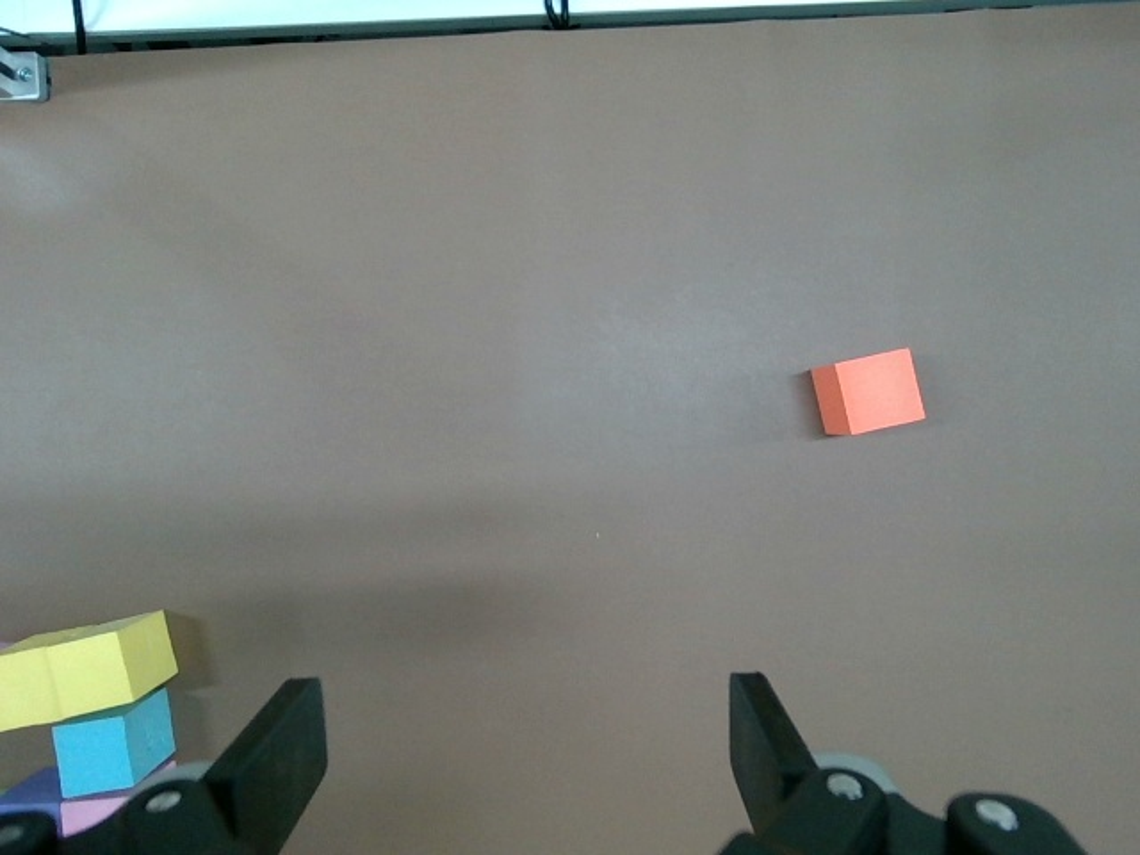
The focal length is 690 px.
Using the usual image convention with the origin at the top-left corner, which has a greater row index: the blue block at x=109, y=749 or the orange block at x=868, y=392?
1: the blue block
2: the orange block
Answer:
1
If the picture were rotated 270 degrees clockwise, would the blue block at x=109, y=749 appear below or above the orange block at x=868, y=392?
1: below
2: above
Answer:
1
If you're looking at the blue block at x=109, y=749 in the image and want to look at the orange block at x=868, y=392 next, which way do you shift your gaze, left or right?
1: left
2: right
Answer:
2
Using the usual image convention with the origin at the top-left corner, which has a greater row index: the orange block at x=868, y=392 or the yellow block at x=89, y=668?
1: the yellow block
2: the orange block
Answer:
1
